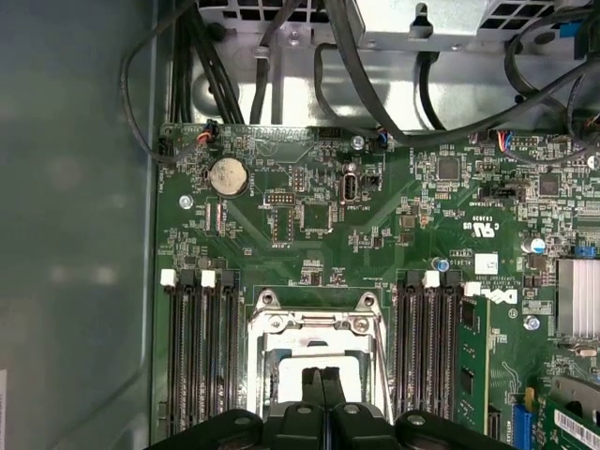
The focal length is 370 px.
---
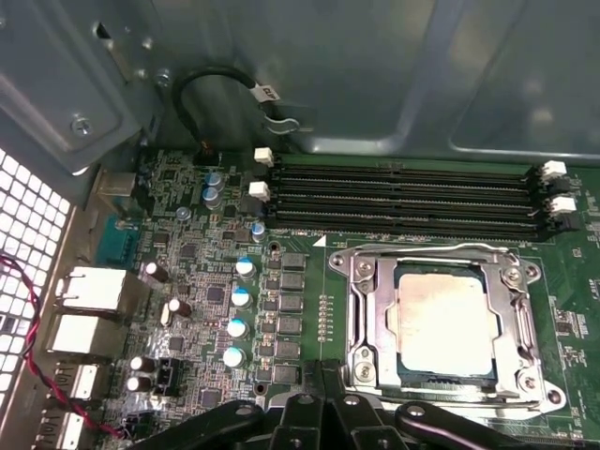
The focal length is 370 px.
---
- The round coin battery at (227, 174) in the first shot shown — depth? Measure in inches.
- About 7.9 in.
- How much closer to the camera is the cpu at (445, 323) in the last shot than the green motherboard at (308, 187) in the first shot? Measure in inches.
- 1.7 in.
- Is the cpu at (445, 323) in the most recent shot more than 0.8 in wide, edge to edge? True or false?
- True.
